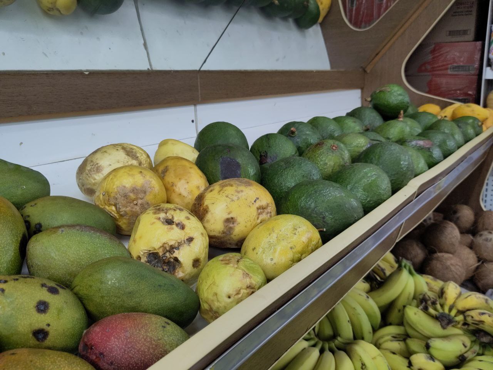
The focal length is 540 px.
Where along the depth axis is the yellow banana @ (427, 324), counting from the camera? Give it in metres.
1.04 metres
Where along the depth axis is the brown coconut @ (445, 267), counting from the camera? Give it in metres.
1.29 metres
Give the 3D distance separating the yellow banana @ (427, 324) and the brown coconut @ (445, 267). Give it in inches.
11 inches
